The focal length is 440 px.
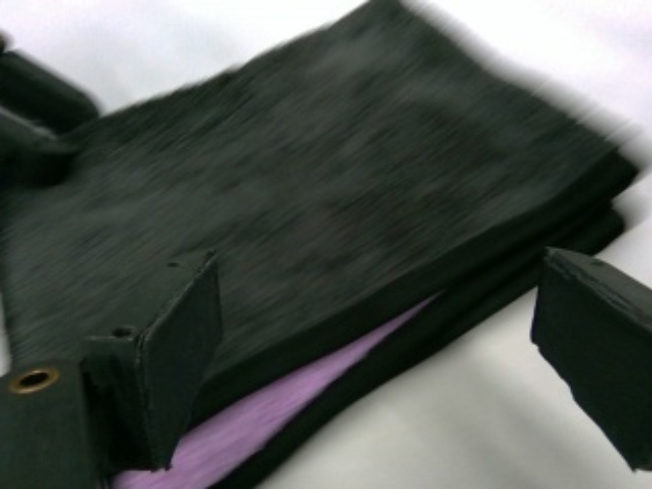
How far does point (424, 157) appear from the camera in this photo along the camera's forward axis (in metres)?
0.173

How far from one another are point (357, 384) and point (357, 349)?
0.010 meters

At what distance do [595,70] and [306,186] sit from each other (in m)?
0.141

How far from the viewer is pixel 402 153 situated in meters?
0.176

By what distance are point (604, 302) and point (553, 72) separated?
16.1 cm

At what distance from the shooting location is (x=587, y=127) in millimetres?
169

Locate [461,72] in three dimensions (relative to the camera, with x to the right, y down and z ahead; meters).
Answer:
(0.061, -0.077, 0.196)

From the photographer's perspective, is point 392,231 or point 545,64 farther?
point 545,64

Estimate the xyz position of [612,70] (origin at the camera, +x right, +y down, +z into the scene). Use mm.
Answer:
(128, -78, 192)

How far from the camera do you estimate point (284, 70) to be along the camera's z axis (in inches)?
8.43

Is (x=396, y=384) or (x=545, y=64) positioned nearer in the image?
(x=396, y=384)

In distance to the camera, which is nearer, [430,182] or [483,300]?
[483,300]

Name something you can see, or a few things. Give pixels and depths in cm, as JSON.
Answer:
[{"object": "purple strip", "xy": [284, 408], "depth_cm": 13.3}]

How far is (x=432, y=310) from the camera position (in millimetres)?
143

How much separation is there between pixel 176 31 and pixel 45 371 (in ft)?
0.807

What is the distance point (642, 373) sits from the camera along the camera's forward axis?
6.6cm

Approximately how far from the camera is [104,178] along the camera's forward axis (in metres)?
0.192

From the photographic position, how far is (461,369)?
0.136m
